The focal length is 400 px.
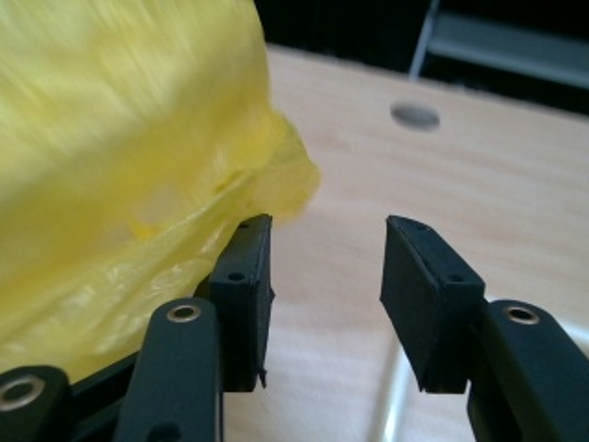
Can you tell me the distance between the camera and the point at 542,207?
1.005ft

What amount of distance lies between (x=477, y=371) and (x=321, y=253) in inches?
7.30

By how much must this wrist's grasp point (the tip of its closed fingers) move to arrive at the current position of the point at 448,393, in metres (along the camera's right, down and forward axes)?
(0.021, 0.027, -0.035)

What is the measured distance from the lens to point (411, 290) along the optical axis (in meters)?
0.083

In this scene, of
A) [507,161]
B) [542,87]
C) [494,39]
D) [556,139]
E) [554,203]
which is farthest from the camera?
[542,87]

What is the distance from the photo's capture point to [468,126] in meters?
0.391

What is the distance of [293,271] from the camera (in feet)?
0.793

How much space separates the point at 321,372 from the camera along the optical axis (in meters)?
0.197

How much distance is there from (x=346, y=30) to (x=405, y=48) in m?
0.342

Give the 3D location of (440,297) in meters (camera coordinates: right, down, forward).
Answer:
(0.026, 0.014, 0.071)

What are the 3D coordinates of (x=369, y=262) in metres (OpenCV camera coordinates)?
(0.047, 0.026, 0.252)

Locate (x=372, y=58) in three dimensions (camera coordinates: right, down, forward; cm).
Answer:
(38.7, -80.7, 197.6)

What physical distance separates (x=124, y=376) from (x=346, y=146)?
0.307 metres

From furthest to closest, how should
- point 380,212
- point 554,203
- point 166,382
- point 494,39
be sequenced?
point 494,39
point 554,203
point 380,212
point 166,382

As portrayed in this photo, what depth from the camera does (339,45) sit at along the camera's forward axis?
207.3 centimetres

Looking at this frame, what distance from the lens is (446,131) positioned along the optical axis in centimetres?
38.0

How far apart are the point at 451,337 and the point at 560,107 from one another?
2213mm

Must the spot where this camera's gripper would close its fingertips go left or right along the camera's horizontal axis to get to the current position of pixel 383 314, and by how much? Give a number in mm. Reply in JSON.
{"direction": "right", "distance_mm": 42}

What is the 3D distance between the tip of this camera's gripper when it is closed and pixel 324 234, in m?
0.155

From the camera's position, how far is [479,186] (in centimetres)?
32.0

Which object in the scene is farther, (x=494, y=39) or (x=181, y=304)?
(x=494, y=39)

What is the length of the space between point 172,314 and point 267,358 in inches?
5.59

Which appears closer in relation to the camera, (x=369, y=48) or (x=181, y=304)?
(x=181, y=304)

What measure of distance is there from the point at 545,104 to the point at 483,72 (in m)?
0.322

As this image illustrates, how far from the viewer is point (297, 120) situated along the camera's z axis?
0.374 m

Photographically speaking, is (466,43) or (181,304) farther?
(466,43)

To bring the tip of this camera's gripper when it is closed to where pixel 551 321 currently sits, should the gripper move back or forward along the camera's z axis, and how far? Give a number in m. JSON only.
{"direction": "back", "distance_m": 0.047}
